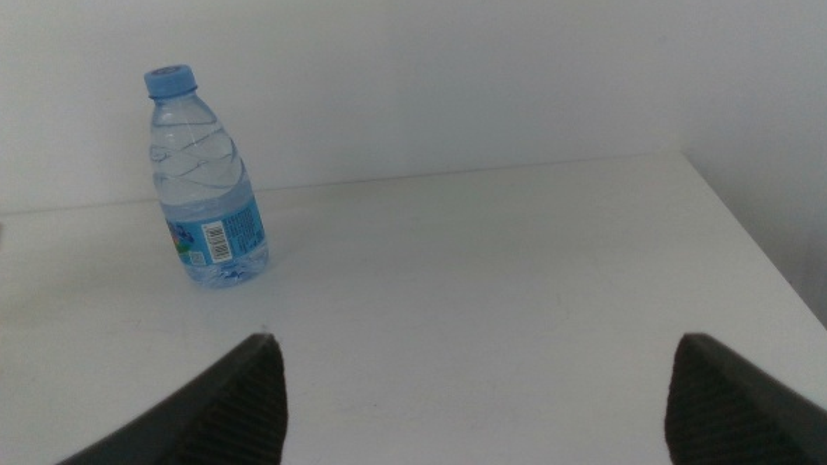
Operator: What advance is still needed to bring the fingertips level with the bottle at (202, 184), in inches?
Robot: 13.3
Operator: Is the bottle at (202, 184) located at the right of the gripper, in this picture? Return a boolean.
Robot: false
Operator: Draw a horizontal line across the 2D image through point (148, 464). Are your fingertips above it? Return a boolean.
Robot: true
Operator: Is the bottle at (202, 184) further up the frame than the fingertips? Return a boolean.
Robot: true
